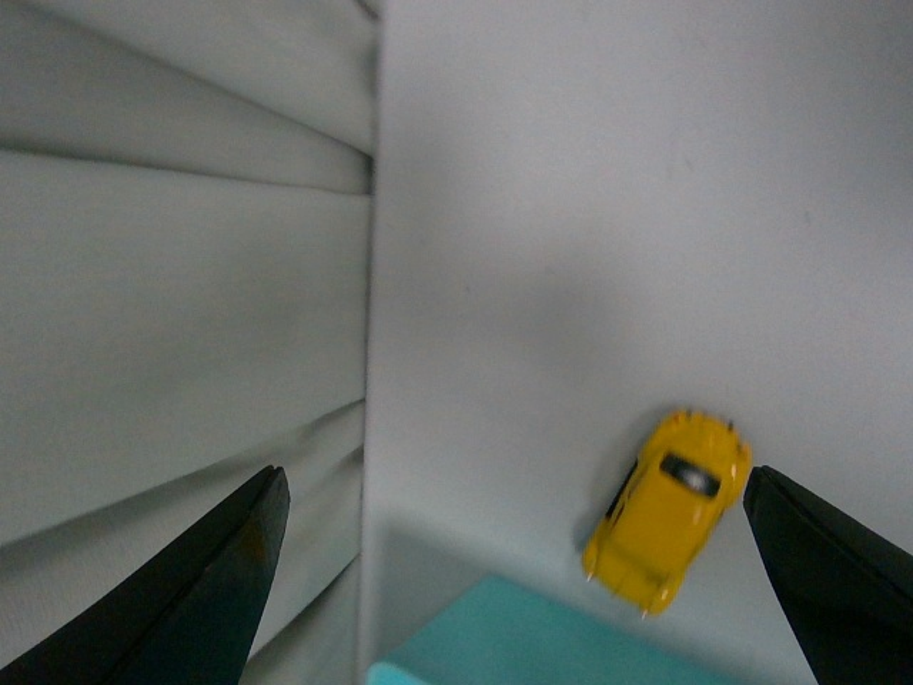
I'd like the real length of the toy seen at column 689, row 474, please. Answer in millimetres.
Approx. 95 millimetres
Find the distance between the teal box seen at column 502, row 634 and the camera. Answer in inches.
Approx. 11.6 inches
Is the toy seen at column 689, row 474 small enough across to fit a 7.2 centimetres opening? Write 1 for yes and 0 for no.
1
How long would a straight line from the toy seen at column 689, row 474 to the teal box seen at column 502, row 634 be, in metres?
Approx. 0.131 metres
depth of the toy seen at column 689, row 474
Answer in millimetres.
Approx. 243 millimetres
